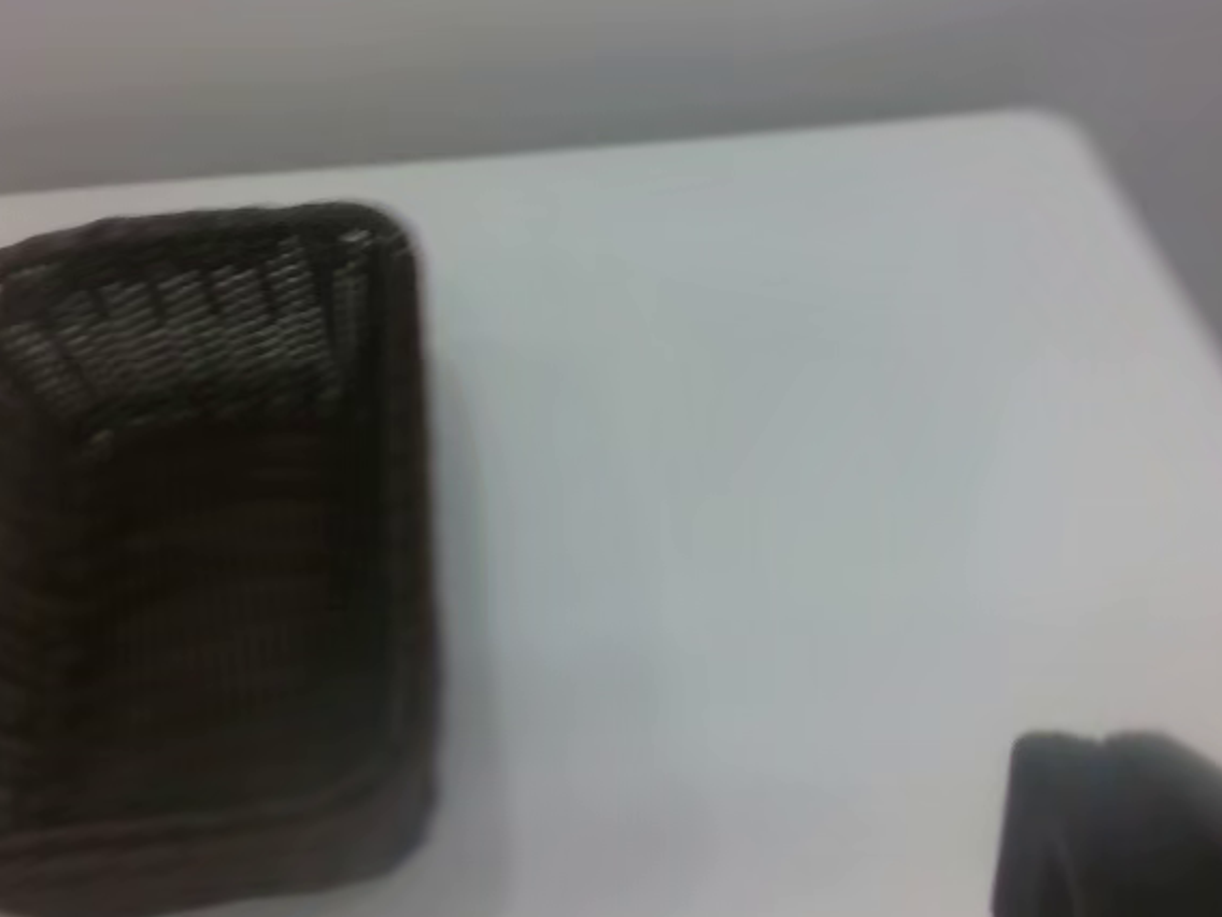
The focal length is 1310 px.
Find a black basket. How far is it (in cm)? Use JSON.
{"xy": [168, 571], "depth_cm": 51.8}
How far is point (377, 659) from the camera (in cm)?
48.9
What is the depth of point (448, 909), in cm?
43.4
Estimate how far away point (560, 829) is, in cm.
45.0
